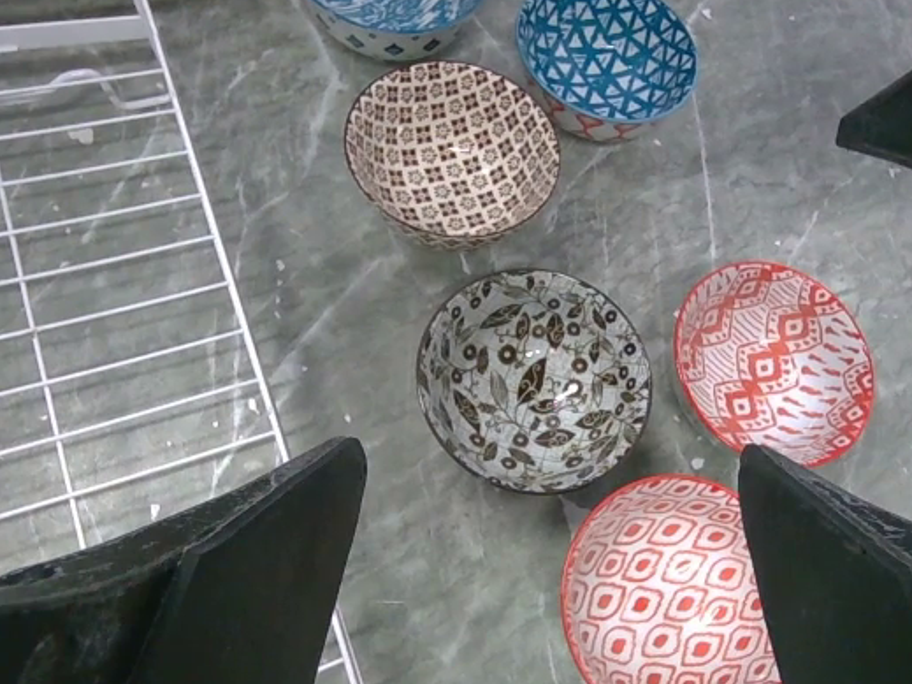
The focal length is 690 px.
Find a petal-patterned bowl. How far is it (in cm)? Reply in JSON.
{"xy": [531, 363], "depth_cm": 38.8}
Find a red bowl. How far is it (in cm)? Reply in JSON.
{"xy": [659, 600], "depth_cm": 36.0}
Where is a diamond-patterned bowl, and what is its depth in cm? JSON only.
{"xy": [390, 2], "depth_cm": 45.1}
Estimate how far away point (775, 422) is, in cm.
40.7
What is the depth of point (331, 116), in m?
0.424
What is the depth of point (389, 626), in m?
0.334
